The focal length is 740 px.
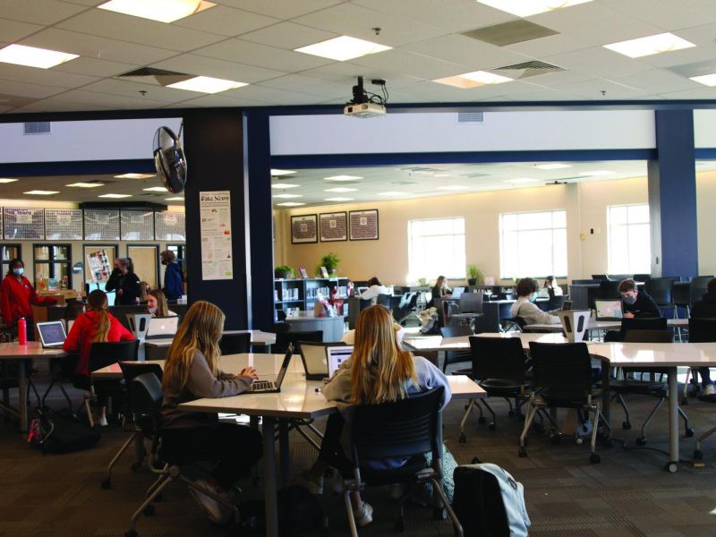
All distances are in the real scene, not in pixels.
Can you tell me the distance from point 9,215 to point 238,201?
945 centimetres

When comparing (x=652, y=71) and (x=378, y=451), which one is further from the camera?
(x=652, y=71)

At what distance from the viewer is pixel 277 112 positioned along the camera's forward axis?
8798 millimetres

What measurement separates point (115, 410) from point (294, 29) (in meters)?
3.85

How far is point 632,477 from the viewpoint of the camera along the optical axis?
190 inches

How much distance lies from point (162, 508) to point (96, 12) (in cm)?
337

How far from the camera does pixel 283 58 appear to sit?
21.5ft

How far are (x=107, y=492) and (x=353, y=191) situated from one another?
1300 centimetres

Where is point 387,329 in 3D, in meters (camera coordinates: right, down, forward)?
(0.15, 0.31, 3.69)

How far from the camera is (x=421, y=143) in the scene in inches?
439

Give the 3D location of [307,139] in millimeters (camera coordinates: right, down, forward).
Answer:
(-728, -1860, 10636)

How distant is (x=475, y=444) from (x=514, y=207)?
13.3 metres

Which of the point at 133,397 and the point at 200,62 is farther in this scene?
the point at 200,62

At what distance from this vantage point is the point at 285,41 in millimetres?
6043

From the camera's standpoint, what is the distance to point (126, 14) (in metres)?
5.24

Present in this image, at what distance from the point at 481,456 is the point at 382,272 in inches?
608

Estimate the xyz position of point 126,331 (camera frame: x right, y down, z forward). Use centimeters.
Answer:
(-219, 60, 699)

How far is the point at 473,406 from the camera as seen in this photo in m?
6.91

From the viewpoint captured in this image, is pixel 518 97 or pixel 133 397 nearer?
pixel 133 397

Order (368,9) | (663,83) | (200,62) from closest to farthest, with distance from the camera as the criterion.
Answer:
(368,9)
(200,62)
(663,83)

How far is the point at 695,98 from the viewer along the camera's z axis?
8.91 metres

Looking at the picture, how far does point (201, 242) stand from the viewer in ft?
28.7

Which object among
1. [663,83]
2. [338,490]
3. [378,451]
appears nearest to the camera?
[378,451]
